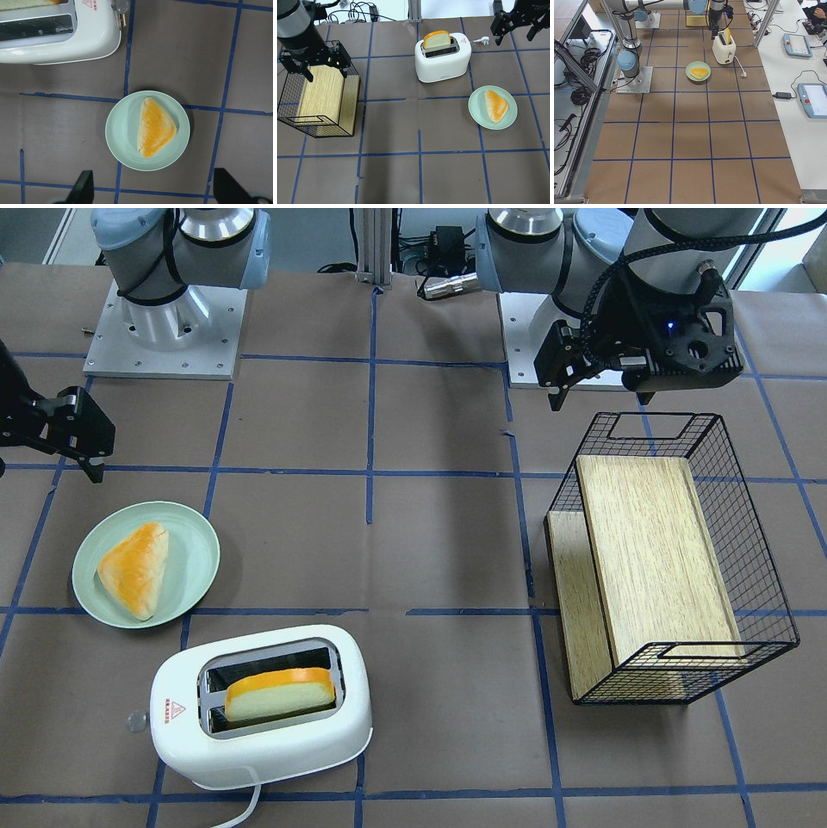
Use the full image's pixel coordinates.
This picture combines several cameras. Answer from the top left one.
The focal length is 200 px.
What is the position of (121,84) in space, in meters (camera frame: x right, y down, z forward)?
(-0.041, -0.038, 0.467)

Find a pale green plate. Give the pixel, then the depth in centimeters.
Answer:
(123, 144), 48.8 centimeters

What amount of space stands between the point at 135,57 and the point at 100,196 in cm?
37.3

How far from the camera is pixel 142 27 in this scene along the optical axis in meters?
0.443

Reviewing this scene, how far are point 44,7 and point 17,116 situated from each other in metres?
0.303

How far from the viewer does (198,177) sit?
517 millimetres

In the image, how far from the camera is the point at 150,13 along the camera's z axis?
438 mm

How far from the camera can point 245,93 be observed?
18.76 inches

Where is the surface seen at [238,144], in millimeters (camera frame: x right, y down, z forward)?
(254, 113, 502)

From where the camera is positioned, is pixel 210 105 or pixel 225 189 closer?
pixel 225 189

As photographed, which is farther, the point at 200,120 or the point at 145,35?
the point at 200,120

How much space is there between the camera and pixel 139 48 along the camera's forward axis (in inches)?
17.78

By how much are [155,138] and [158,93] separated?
101mm

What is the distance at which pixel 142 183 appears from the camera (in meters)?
0.517

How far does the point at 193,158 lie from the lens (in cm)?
50.6

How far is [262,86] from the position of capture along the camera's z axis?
474mm

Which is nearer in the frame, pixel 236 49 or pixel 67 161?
pixel 236 49

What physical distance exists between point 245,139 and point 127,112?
308mm
